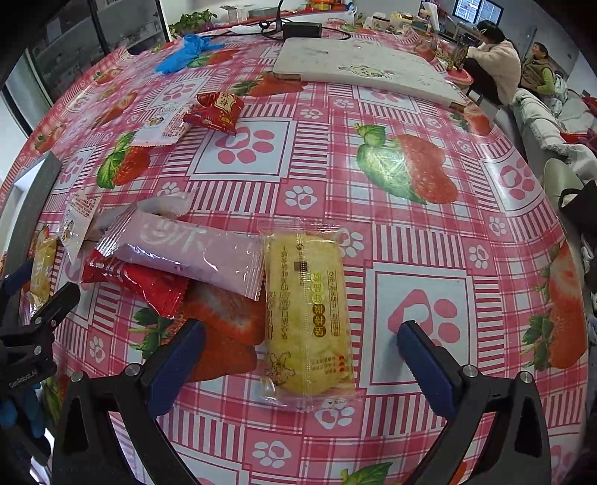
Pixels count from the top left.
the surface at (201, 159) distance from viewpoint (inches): 6.0
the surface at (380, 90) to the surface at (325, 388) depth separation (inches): 4.3
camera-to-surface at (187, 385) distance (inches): 3.9
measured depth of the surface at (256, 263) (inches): 4.5
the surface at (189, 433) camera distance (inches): 3.4
